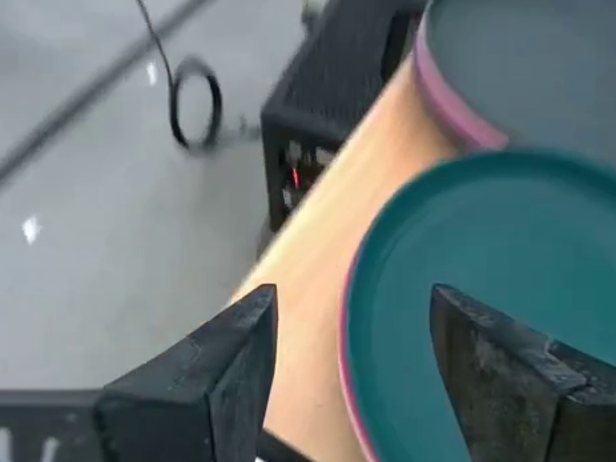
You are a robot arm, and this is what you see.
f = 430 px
Pixel (326, 208) and pixel (498, 353): which one is nearer to the camera?
1. pixel (326, 208)
2. pixel (498, 353)
Answer: 2
Is it pixel (520, 169) or pixel (141, 93) that's closer to the camera?
1. pixel (520, 169)
2. pixel (141, 93)
Answer: 1
Guess how far pixel (353, 72) is from the lens.
1. 82.6 cm
2. 202.5 cm
3. 129.3 cm
Answer: 1
